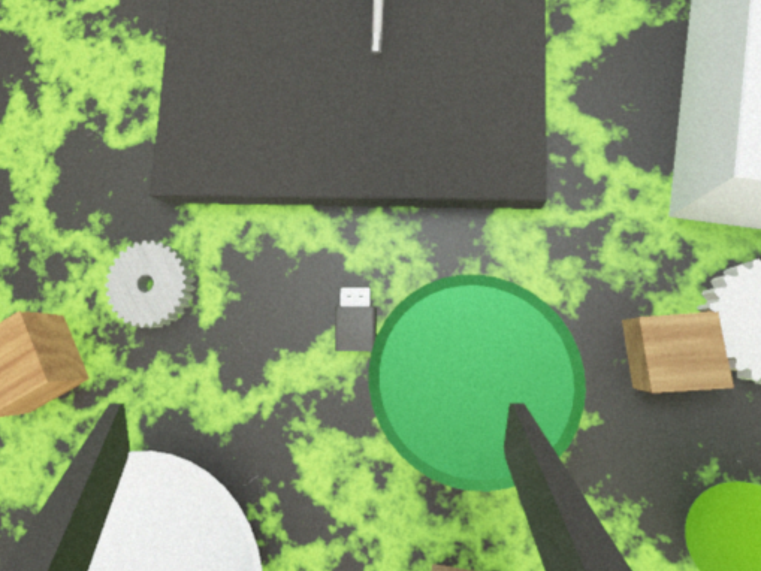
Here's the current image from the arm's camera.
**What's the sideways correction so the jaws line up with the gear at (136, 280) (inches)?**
left: 4 inches

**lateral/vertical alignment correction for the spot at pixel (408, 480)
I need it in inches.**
right: 2 inches and down: 6 inches

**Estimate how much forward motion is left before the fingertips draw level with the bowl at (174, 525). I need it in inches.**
5 inches

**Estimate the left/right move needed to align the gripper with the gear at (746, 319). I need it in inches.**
right: 7 inches

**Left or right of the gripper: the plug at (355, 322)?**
right

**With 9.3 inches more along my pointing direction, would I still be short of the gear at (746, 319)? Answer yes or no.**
no

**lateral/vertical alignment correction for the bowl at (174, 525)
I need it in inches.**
left: 3 inches and down: 7 inches

